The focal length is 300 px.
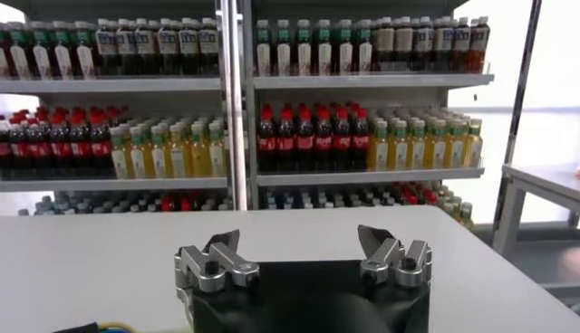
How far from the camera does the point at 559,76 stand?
5.463 ft

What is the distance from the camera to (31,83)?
1027 mm

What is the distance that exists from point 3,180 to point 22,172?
0.069 metres

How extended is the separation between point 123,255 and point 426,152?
3.431 feet

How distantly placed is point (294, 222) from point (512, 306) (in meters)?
0.366

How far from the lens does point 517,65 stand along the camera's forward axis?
1565 millimetres

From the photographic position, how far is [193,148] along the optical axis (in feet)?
3.641

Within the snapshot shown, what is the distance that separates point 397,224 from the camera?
591mm

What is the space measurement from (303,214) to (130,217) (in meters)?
0.365

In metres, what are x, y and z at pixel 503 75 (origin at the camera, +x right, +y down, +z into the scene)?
(1.112, -0.501, 1.577)

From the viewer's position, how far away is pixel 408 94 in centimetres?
142.4

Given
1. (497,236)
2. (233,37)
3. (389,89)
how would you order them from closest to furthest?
(233,37) < (497,236) < (389,89)

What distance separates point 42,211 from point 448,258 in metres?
1.513

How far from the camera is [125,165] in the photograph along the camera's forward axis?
1.107 m

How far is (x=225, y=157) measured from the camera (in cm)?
111.3

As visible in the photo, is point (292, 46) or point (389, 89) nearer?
point (292, 46)

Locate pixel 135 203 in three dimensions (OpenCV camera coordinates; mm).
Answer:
(-677, 142, 1280)

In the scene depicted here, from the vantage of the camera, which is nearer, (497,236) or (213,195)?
(497,236)

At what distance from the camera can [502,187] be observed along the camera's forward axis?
1072mm

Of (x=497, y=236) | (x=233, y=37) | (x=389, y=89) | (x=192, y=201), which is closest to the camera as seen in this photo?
(x=233, y=37)

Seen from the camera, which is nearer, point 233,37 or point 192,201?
point 233,37

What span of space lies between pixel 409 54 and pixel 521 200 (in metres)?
0.628

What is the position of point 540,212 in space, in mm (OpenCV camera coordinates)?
(1651, 282, 1989)
